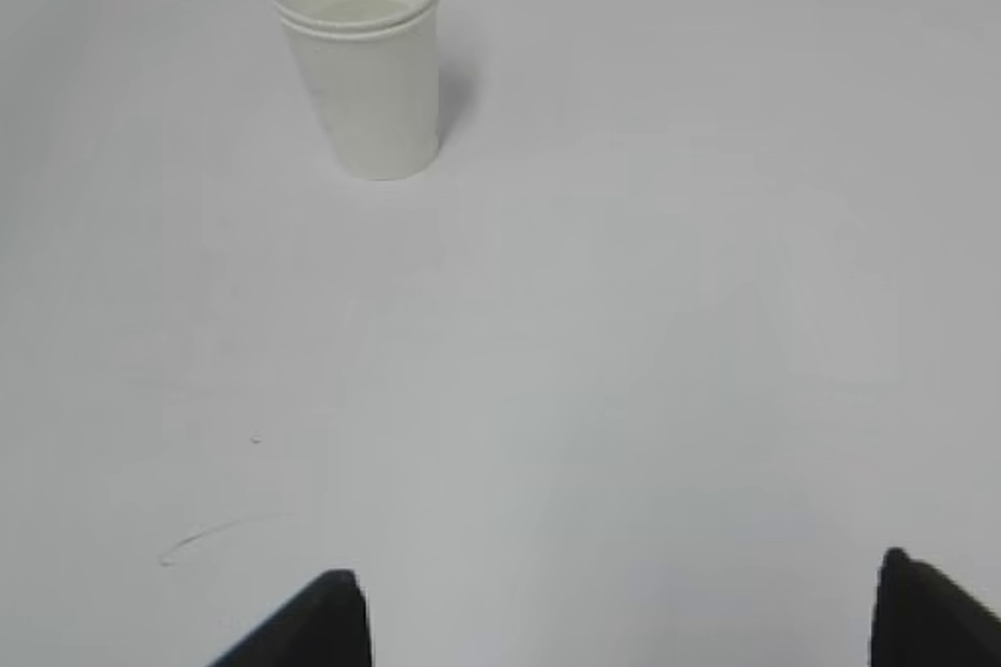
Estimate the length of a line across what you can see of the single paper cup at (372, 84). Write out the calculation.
Actual size ≈ 6.2 cm
Opposite edges: (305, 84), (439, 84)
Size in the image = 439 - 305 = 134 px
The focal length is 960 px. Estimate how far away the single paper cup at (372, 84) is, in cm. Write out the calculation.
Depth = focal length · actual size / size in the image = 960 · 6.2 / 134 = 44.4 cm
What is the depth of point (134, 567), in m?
0.35
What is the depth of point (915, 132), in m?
0.53
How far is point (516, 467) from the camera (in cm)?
38.1
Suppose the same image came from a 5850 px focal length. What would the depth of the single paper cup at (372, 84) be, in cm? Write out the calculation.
Depth = focal length · actual size / size in the image = 5850 · 6.2 / 134 = 270.7 cm
